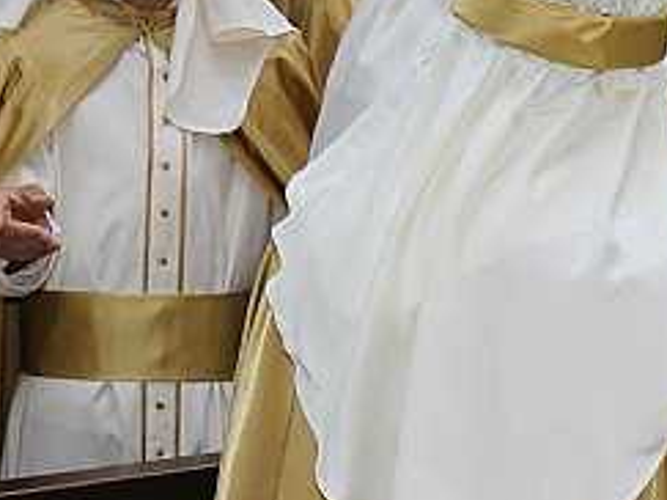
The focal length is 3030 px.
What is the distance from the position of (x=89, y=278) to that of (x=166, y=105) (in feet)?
1.23

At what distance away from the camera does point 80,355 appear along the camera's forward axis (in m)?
5.85

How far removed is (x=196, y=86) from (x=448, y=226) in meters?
2.19

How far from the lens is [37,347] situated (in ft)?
19.4

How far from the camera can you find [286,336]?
13.2 feet

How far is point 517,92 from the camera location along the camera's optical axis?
3.87 metres

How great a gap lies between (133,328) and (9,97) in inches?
20.5

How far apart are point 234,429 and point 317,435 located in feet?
0.85

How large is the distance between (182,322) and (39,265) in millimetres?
410

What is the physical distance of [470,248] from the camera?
3774 millimetres

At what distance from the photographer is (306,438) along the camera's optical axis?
159 inches

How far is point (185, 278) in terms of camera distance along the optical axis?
232 inches

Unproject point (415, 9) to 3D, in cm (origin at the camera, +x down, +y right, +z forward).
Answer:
(-51, 18, 646)

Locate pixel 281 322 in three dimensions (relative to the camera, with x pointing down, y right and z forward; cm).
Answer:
(10, -7, 404)

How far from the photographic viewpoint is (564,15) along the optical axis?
153 inches

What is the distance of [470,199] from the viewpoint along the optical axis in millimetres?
3781

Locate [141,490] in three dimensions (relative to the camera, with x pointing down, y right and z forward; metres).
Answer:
(0.43, -0.34, 5.41)

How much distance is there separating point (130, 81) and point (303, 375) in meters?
2.05
